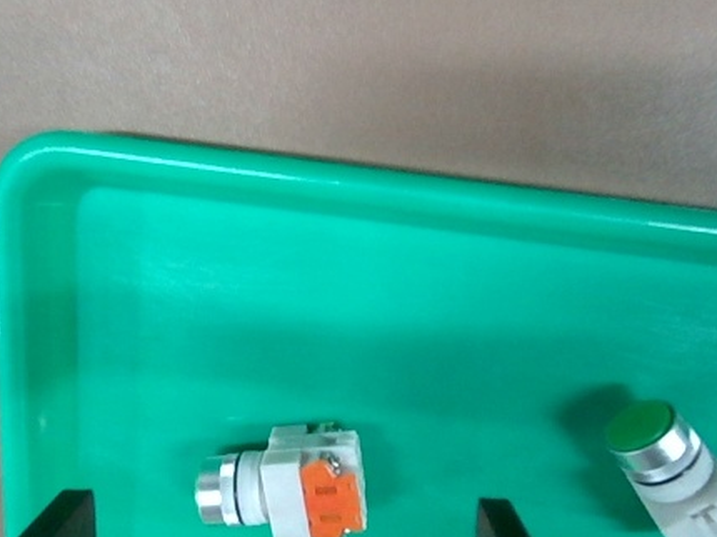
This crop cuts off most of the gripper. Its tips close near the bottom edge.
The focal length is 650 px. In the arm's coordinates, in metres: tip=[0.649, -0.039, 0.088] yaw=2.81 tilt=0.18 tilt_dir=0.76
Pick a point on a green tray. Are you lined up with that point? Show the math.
Green tray: at (197, 299)
Spot straight below the gripper: (319, 394)
Error right in the image ≈ -0.045 m
Error up in the image ≈ 0.038 m
Image right, in the arm's axes = (cos(yaw), sin(yaw)) = (cos(2.81), sin(2.81)) = (-0.946, 0.326)
Image up, in the arm's axes = (-sin(yaw), cos(yaw)) = (-0.326, -0.946)
Move = error right × image right + error up × image up = -0.045 × (-0.946, 0.326) + 0.038 × (-0.326, -0.946) = (0.030, -0.051) m
Goal = tip + move = (0.649, -0.039) + (0.030, -0.051) = (0.679, -0.090) m
Length of the move = √(0.030² + (-0.051)²) = 0.059 m
Lined up (within 0.02 m)? 0.059 ≥ 0.02, so no
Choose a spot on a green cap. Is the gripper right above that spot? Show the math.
Green cap: at (642, 424)
Spot straight below the gripper: (319, 394)
Error right in the image ≈ 0.114 m
Error up in the image ≈ -0.001 m
Image right, in the arm's axes = (cos(yaw), sin(yaw)) = (cos(2.81), sin(2.81)) = (-0.946, 0.326)
Image up, in the arm's axes = (-sin(yaw), cos(yaw)) = (-0.326, -0.946)
Move = error right × image right + error up × image up = 0.114 × (-0.946, 0.326) + (-0.001) × (-0.326, -0.946) = (-0.108, 0.038) m
Goal = tip + move = (0.649, -0.039) + (-0.108, 0.038) = (0.541, -0.001) m
Length of the move = √((-0.108)² + 0.038²) = 0.114 m
Lined up (within 0.02 m)? 0.114 ≥ 0.02, so no
